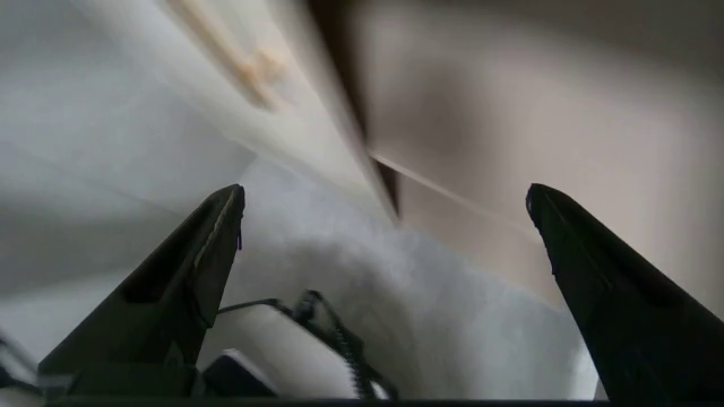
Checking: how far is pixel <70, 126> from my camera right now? Approximately 0.524 m
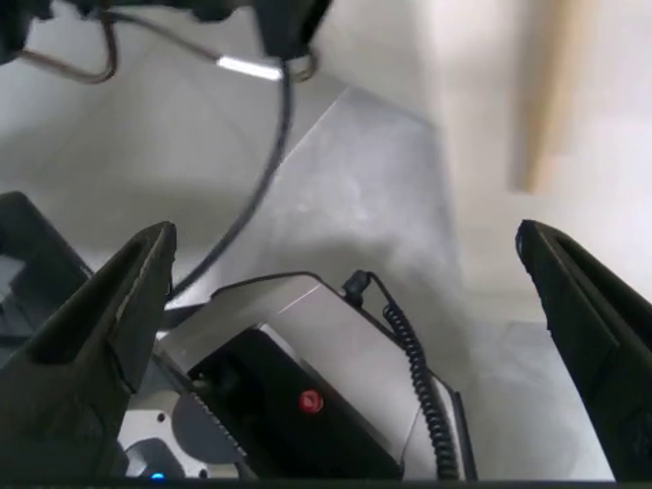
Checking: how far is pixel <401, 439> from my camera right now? Approximately 0.610 m
